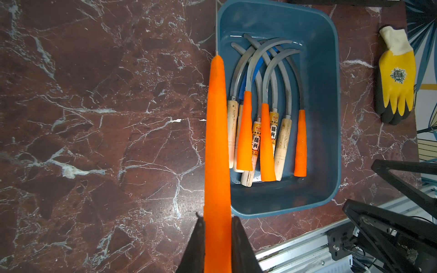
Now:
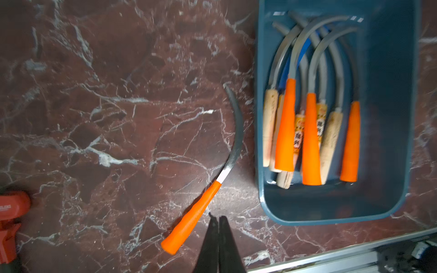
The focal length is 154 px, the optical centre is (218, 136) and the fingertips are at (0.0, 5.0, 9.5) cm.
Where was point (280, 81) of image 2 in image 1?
[239, 93]
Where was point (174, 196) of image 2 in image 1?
[144, 203]
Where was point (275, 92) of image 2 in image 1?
[235, 103]
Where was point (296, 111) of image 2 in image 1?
[254, 118]
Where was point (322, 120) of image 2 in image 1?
[275, 125]
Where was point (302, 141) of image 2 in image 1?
[259, 144]
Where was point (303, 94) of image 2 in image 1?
[259, 104]
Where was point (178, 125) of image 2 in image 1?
[147, 134]
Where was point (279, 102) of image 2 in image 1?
[239, 111]
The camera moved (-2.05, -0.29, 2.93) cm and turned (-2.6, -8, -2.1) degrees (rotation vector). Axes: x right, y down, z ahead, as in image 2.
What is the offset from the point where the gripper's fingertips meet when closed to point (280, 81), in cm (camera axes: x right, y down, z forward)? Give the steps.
Same point in image 1: (239, 93)
Lens distortion: small
With the camera's turn undone = (239, 93) rotated by (2.6, 8, 2.1) degrees = (264, 85)
Disparity in x = 264 - 280 = -16 px
Pixels from centre = 264 - 218 = 46 px
Depth = (focal length * move right - pixels from centre * move ahead) / disparity = (154 * (-2.05) - 46 * 2.93) / (-16) = (-315.7 - 134.78) / (-16) = -450.48 / (-16) = 28.2 cm
Right of the camera ~ 11.4 cm
Down from the camera ~ -9.5 cm
From the fingertips = (right, down, depth) - fingertips = (11.4, -9.5, 28.2) - (0.0, 5.0, 9.5) = (11.4, -14.5, 18.7) cm
If I closed now, would that point be between the fingertips? no
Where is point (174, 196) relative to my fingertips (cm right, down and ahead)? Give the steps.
Same point in image 1: (144, 203)
Lens distortion: small
With the camera's turn undone = (144, 203) rotated by (2.6, 8, 2.1) degrees = (168, 189)
Disparity in y = 189 - 196 = -7 px, too small to triangulate
Depth by eye ~ 28.6 cm
Right of the camera ~ -8.2 cm
Down from the camera ~ 10.6 cm
From the fingertips = (right, down, depth) - fingertips = (-8.2, 10.6, 28.6) - (0.0, 5.0, 9.5) = (-8.2, 5.6, 19.1) cm
If I closed now, would that point be between the fingertips? no
